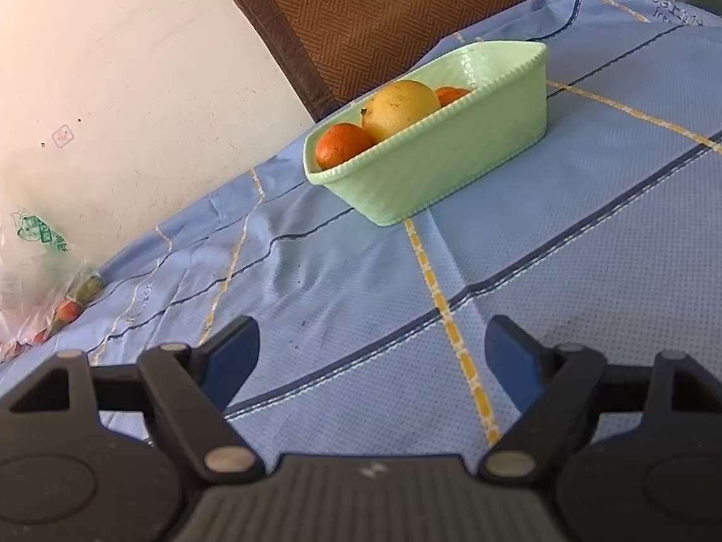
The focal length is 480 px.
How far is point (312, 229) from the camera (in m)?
0.365
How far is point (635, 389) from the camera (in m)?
0.077
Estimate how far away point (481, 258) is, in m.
0.224
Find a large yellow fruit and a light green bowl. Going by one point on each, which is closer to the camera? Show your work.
Large yellow fruit: at (399, 103), depth ≈ 32.0 cm
Light green bowl: at (452, 147), depth ≈ 27.3 cm
Comparison: 27.3 < 32.0
Closer to the camera: light green bowl
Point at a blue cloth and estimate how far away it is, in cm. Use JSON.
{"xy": [628, 238], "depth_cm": 17.9}
